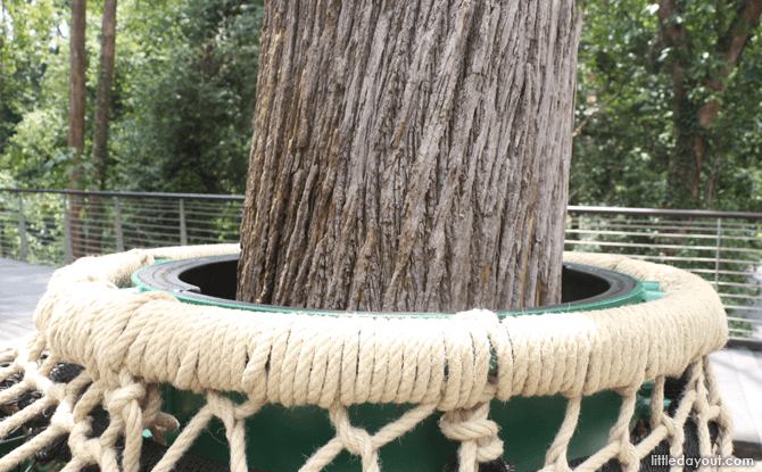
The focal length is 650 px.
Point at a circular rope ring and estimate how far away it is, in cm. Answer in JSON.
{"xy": [342, 341], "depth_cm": 101.1}
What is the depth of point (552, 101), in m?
1.394
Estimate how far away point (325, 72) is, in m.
1.403
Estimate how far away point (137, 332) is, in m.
1.047
